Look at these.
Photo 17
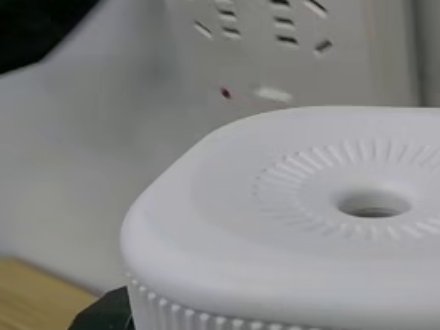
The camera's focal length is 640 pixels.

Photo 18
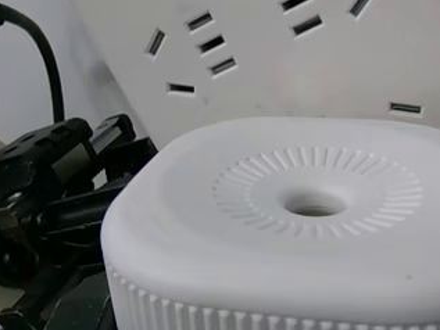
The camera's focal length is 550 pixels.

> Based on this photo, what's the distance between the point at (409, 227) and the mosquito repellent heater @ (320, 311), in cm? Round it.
Around 2 cm, point to point.
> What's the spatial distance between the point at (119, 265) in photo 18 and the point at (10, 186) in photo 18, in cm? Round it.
It comes to 13 cm.
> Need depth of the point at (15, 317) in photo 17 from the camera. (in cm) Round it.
Around 56 cm.
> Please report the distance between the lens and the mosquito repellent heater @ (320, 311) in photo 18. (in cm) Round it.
About 6 cm from the camera.
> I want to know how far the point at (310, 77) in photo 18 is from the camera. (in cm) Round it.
It's roughly 13 cm from the lens.
